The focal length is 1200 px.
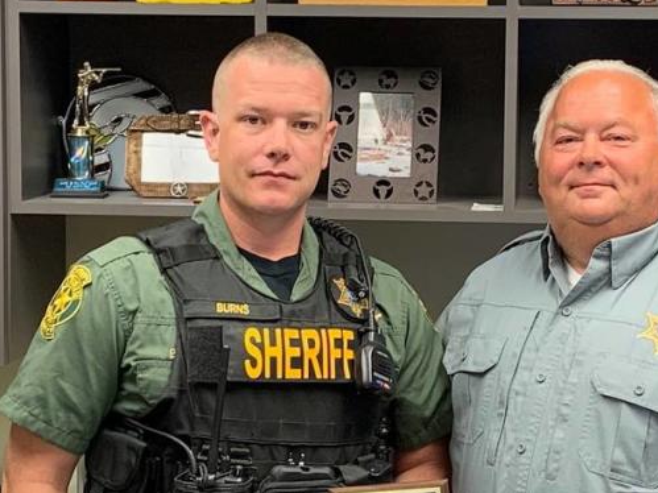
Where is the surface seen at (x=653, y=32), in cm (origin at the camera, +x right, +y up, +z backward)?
(66, 43, -240)

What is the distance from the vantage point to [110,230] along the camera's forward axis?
2.62 metres

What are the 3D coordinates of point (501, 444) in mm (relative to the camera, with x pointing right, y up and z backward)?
(256, -295, -1768)

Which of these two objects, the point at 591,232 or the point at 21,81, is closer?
the point at 591,232

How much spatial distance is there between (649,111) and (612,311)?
0.31m

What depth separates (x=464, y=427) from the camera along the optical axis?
185 centimetres

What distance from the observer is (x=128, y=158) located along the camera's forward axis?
91.6 inches

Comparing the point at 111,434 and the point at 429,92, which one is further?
the point at 429,92

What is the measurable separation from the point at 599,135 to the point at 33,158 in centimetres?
108

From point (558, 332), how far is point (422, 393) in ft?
0.81

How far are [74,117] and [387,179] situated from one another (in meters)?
0.64

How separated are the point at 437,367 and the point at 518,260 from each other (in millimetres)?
224

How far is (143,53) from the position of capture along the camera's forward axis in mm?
2559

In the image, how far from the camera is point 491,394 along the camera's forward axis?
1.81 metres

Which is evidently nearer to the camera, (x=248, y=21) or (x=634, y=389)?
(x=634, y=389)

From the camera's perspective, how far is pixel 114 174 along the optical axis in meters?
2.45

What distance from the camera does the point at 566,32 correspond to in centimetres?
242

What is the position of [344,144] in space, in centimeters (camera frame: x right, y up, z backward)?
(3, 19, -228)

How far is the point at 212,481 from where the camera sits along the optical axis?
1.69 m

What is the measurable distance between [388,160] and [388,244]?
35 cm

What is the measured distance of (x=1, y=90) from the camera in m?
2.20
